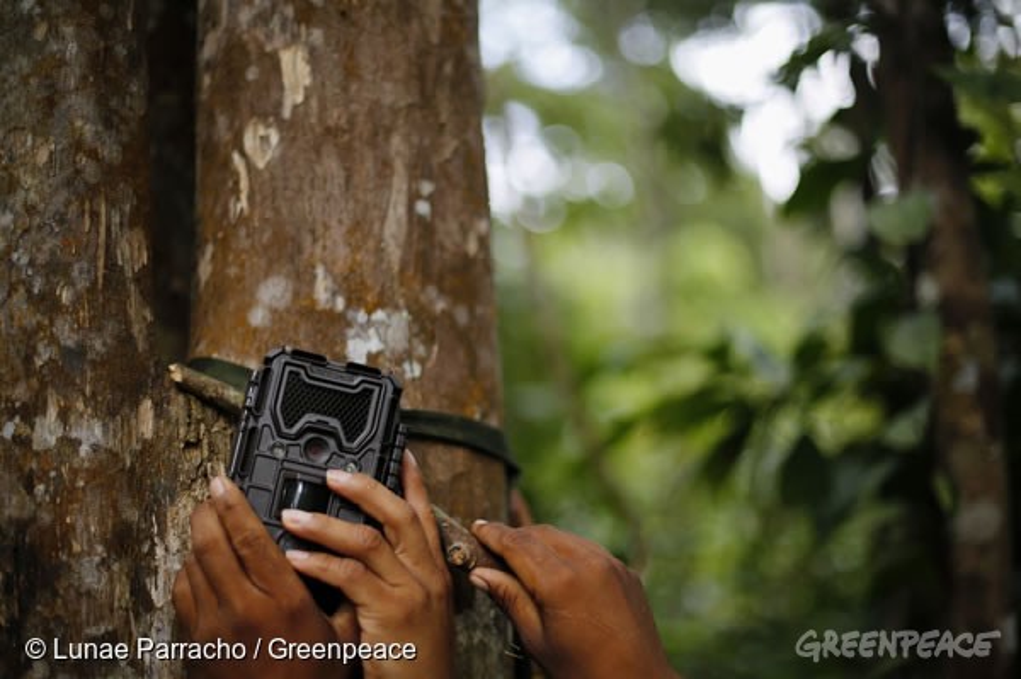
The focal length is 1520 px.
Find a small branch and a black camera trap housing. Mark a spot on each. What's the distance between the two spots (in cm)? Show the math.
Small branch: pixel (450, 526), depth ≈ 88.4 cm
Black camera trap housing: pixel (315, 443), depth ≈ 86.5 cm
Difference across the image ≈ 9.0 cm
Depth difference = 88.4 − 86.5 = 1.9 cm
Distance = √(difference across the image² + depth difference²) = √(9.0² + 1.9²) = 9.2 cm
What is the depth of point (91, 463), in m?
0.86
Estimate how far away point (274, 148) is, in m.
0.96
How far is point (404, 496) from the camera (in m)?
0.88
